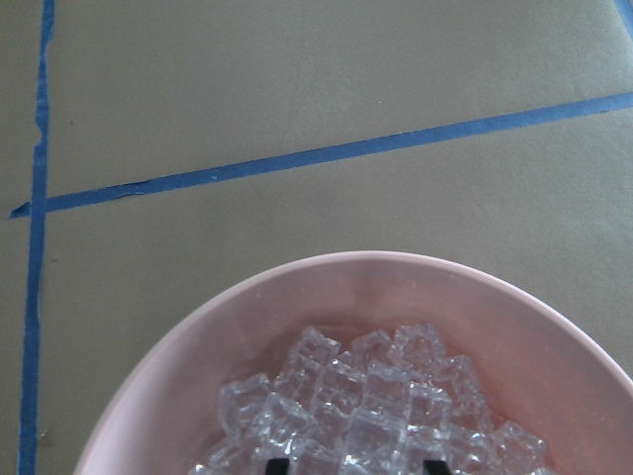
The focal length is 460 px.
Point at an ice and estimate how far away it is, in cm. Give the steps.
Location: (519, 450)
Edge pixels: (491, 449), (545, 445)
Apparent size = √((545 − 491)² + (449 − 445)²) = 54 px
Real size ≈ 2.4 cm
Depth = focal length × real size ÷ apparent size = 460 × 2.4 ÷ 54 = 20.4 cm
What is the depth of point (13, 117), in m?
0.31
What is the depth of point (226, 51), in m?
0.32
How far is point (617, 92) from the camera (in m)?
0.29
